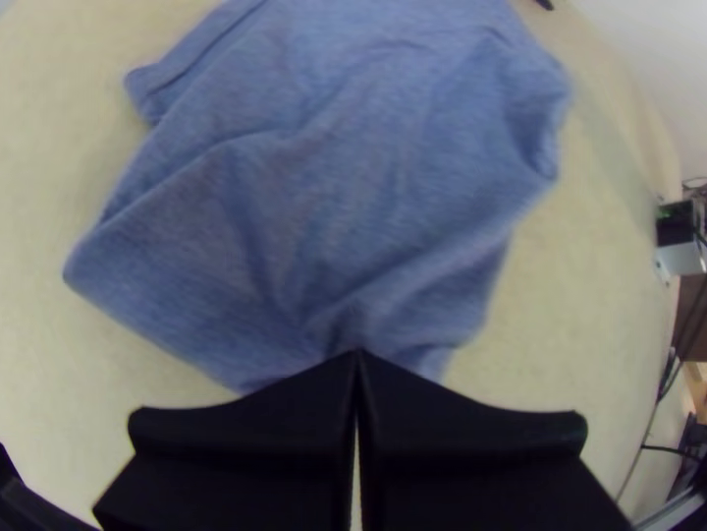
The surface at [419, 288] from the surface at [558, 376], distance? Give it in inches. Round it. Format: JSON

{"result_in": 6}

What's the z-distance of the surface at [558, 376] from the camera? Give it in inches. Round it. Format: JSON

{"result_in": 8}

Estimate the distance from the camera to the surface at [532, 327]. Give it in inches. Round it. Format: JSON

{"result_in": 7}

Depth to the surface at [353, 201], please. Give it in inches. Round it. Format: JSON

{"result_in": 5}

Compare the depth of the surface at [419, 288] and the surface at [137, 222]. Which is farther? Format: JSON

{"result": "surface at [419, 288]"}

